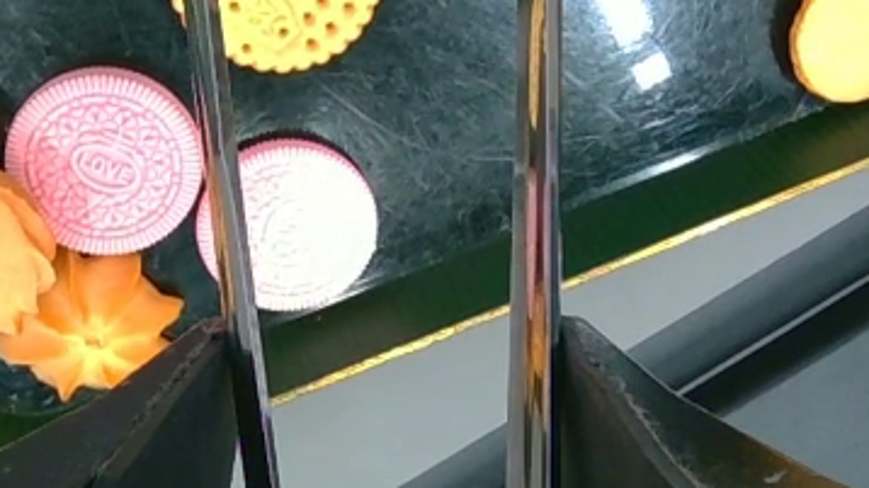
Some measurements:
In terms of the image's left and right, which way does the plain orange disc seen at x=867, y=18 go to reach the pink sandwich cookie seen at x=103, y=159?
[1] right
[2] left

2

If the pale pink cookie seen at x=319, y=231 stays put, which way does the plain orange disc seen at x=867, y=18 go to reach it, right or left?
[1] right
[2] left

2

